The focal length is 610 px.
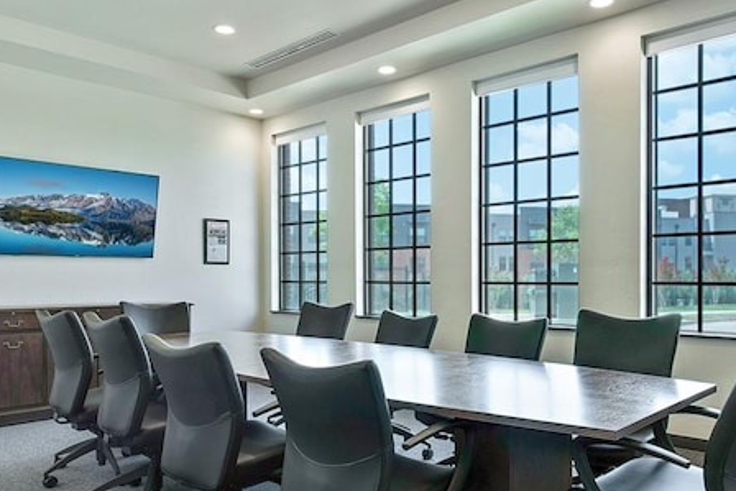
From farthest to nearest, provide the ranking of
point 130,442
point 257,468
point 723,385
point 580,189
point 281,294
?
point 281,294 > point 580,189 > point 723,385 > point 130,442 > point 257,468

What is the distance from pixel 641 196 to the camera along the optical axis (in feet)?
14.2

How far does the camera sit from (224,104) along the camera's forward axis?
22.6 ft

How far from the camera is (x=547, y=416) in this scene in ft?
6.37

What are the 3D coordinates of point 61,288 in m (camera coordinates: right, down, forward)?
(-2.85, 0.41, 5.84)

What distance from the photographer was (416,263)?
5960 mm

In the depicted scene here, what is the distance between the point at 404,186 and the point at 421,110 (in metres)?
0.74

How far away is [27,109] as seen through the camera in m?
5.75

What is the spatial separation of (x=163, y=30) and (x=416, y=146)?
2.45 m

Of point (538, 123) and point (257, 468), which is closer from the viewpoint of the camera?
point (257, 468)

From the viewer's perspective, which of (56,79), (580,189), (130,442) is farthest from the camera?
(56,79)

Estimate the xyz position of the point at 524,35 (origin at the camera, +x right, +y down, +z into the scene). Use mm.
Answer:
(1240, -1651, 4877)

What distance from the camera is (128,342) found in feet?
9.88

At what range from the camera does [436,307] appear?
5565mm

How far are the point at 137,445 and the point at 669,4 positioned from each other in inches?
170

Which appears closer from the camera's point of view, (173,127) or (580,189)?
(580,189)

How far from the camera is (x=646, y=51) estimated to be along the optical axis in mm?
4385

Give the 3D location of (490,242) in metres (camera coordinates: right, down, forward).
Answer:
(1.08, -0.03, 5.35)

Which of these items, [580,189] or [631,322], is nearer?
[631,322]

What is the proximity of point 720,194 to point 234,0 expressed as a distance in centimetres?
377

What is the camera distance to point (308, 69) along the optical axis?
19.8 feet

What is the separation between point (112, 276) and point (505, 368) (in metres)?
4.58

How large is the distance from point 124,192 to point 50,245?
87cm
